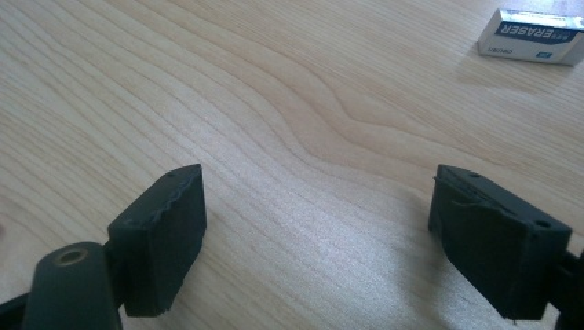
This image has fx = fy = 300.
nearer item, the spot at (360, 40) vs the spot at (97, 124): the spot at (97, 124)
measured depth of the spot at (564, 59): 13.7 cm
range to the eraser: 13.0 cm
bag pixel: no bag visible
